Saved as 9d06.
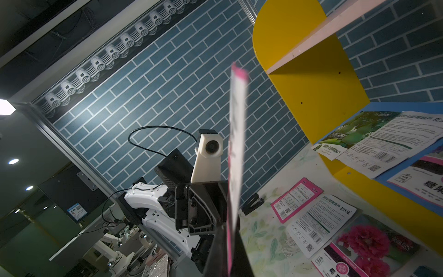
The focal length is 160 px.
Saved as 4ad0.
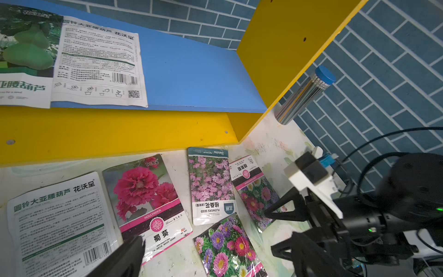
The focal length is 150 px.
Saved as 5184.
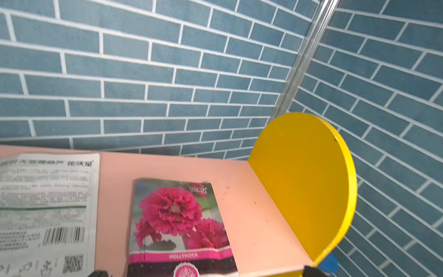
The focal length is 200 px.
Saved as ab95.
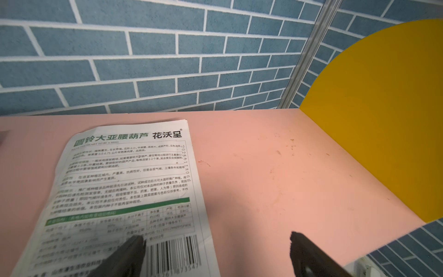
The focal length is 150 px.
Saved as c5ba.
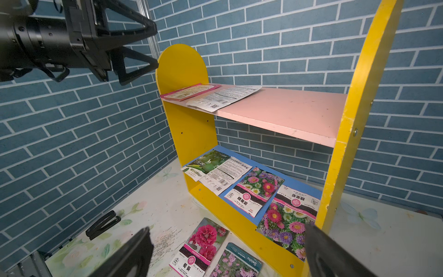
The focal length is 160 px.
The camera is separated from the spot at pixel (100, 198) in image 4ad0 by 10.7 in.
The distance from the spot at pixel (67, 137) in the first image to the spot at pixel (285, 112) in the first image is 40.8 in.
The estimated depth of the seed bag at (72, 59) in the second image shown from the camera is 8.6 in.
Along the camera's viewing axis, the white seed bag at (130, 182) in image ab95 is 5.2 in out.
